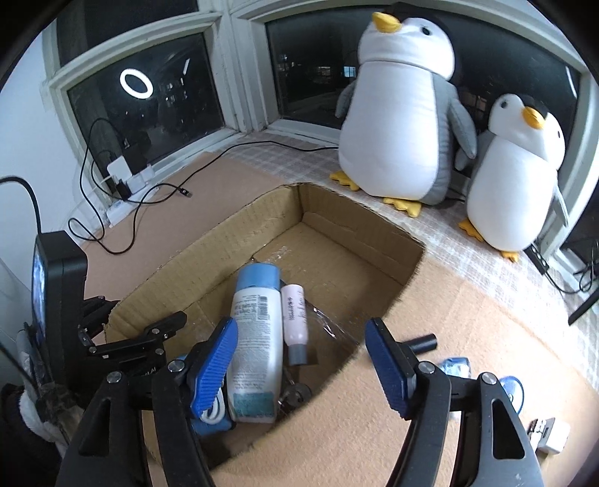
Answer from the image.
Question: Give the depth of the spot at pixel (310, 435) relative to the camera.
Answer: 14.6 centimetres

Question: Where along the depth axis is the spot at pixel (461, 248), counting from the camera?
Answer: 24.6 centimetres

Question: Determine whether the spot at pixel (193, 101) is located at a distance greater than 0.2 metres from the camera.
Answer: Yes

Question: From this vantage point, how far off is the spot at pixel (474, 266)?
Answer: 22.7 centimetres

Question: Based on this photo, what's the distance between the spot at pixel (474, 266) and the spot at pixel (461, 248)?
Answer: 3.0 centimetres

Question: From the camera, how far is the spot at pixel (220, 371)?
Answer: 8.7 centimetres

